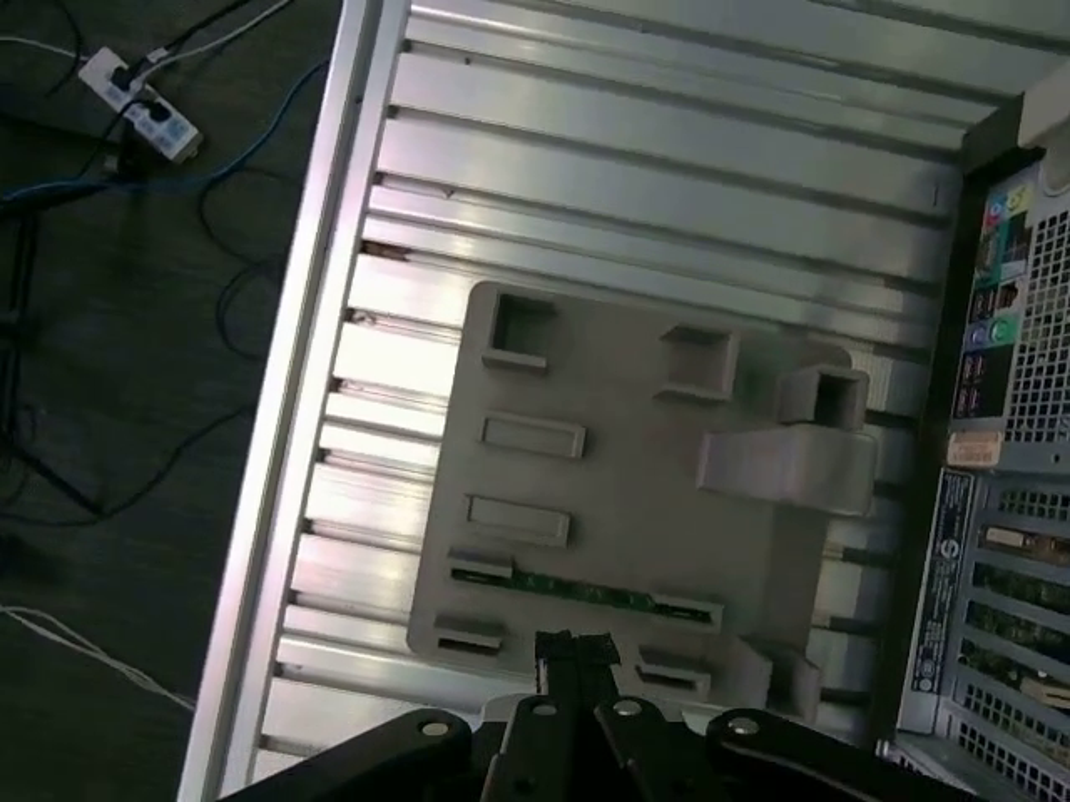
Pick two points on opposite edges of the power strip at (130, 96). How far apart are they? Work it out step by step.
Physical size ≈ 24.2 cm
Opposite edges: (90, 59), (192, 153)
Size in pixels = √((192 - 90)² + (153 - 59)²) = 139 px
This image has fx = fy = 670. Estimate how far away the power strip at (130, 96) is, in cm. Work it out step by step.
Depth = focal length × physical size / size in pixels = 670 × 24.2 / 139 = 116.6 cm
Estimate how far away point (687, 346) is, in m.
0.366
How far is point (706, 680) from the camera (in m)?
0.336
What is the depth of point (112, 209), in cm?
119.6
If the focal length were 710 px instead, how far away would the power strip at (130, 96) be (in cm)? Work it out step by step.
Depth = focal length × physical size / size in pixels = 710 × 24.2 / 139 = 123.6 cm
